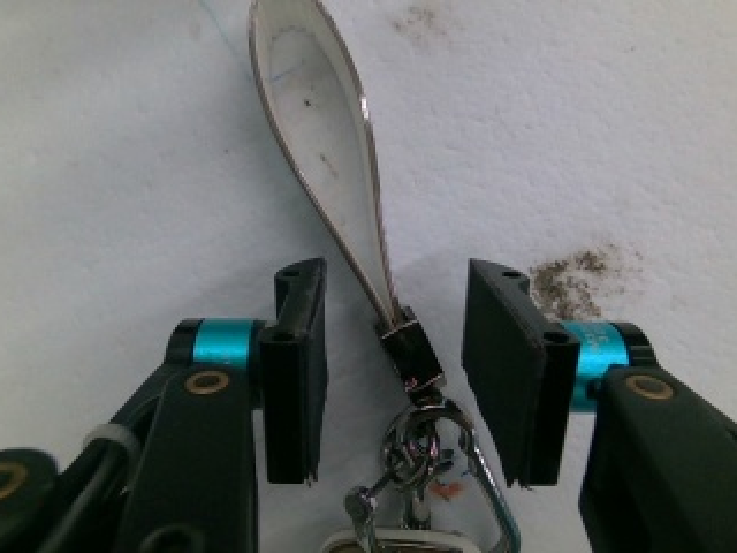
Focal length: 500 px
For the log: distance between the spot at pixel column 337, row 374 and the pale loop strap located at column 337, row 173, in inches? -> 1.9in.
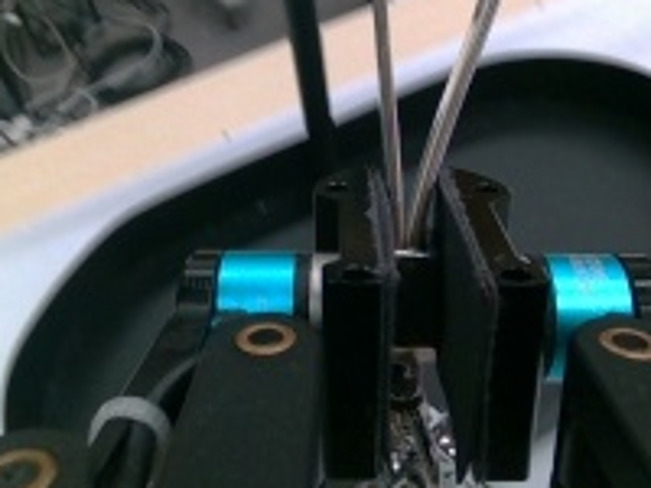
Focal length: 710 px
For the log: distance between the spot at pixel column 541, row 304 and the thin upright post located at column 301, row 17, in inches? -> 7.3in.
